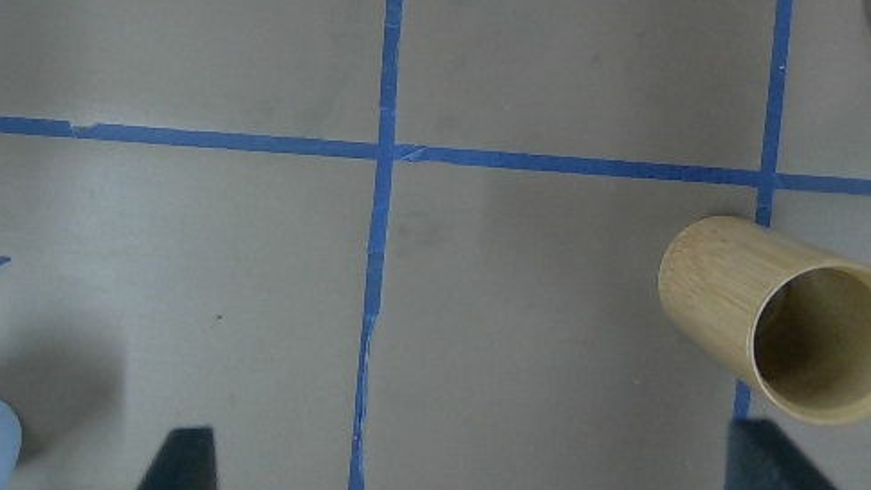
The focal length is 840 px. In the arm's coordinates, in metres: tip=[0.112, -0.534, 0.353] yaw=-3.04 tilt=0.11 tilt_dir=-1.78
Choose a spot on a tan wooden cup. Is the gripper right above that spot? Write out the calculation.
Tan wooden cup: at (806, 323)
Going straight down, the gripper lands at: (407, 228)
Gap right in the picture ≈ 0.227 m
Gap up in the picture ≈ -0.056 m
Picture right, in the arm's axes = (cos(yaw), sin(yaw)) = (cos(-3.04), sin(-3.04)) = (-0.995, -0.101)
Picture up, in the arm's axes = (-sin(yaw), cos(yaw)) = (0.101, -0.995)
Move = gap right × picture right + gap up × picture up = 0.227 × (-0.995, -0.101) + (-0.056) × (0.101, -0.995) = (-0.232, 0.033) m
Goal = tip + move = (0.112, -0.534) + (-0.232, 0.033) = (-0.120, -0.501) m
Length of the move = √((-0.232)² + 0.033²) = 0.234 m
Lined up (within 0.02 m)? 0.234 ≥ 0.02, so no
